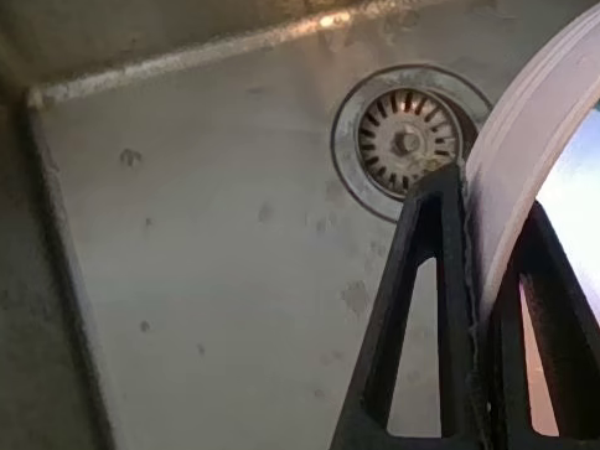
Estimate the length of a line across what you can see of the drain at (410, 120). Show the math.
Physical size ≈ 10.3 cm
Edges: (343, 180), (458, 78)
Size in the image = √((458 − 343)² + (180 − 78)²) = 154 px
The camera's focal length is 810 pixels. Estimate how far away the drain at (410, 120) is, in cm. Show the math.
Depth = focal length × physical size ÷ size in the image = 810 × 10.3 ÷ 154 = 54.2 cm
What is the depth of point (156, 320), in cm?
47.8
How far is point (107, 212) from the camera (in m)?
0.489
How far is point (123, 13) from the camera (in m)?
0.470
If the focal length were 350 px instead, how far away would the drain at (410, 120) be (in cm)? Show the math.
Depth = focal length × physical size ÷ size in the image = 350 × 10.3 ÷ 154 = 23.4 cm
